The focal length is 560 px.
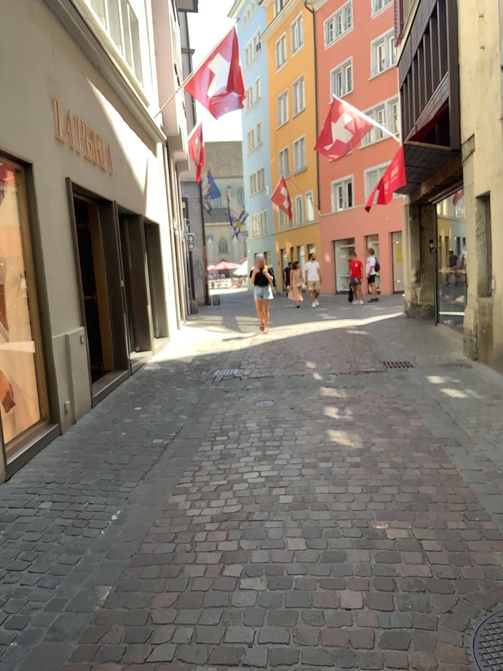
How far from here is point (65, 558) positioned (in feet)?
9.10

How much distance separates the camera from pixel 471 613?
2.18 metres

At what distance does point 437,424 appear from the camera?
15.1 feet

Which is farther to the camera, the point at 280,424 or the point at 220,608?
the point at 280,424

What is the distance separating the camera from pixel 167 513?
321 centimetres

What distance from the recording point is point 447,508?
3.09m

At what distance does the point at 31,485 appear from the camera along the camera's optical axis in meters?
3.69

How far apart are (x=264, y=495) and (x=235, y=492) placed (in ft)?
0.62

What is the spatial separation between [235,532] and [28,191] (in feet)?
11.0

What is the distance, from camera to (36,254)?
4.80 meters

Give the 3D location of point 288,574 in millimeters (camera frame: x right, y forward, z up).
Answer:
(157, 2488, -1060)

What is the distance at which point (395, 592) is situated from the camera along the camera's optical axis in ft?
7.58

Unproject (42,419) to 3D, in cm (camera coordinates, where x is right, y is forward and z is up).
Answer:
(-183, 489, -74)

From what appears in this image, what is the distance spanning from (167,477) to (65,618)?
5.06ft

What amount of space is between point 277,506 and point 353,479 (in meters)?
0.59

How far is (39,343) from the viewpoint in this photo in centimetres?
478

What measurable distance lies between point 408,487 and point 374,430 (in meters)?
1.18

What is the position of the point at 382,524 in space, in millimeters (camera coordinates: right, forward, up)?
(674, 2924, -988)

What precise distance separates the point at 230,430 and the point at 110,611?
8.44ft
